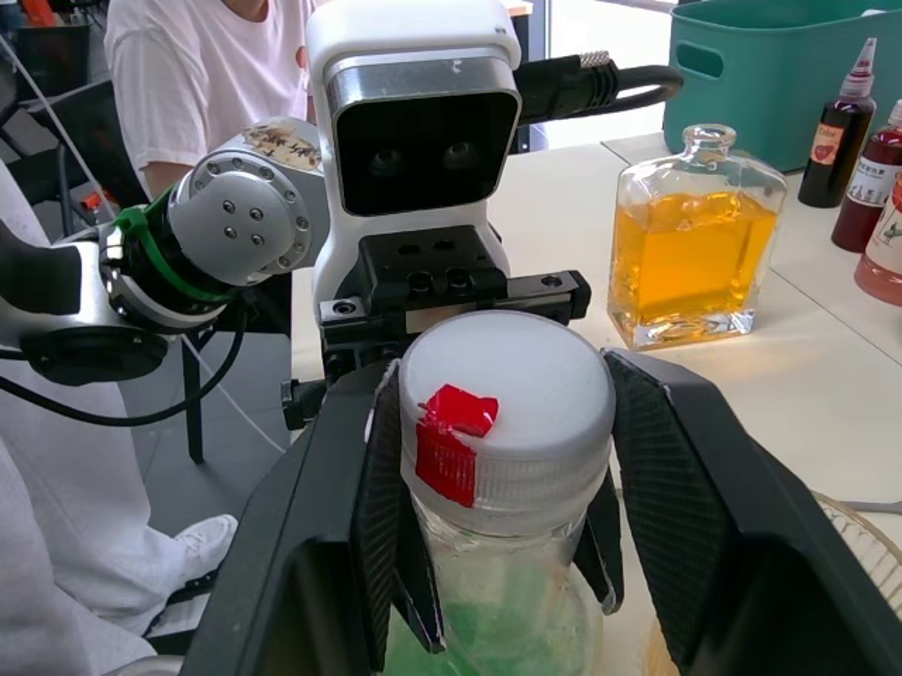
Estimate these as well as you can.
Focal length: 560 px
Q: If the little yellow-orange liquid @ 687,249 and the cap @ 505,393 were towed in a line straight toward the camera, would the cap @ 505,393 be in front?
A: yes
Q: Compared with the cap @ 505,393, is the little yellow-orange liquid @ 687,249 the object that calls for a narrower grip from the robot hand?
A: no
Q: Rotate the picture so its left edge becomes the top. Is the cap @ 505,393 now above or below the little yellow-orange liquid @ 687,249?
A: above
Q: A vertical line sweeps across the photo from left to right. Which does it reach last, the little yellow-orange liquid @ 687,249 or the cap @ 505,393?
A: the little yellow-orange liquid
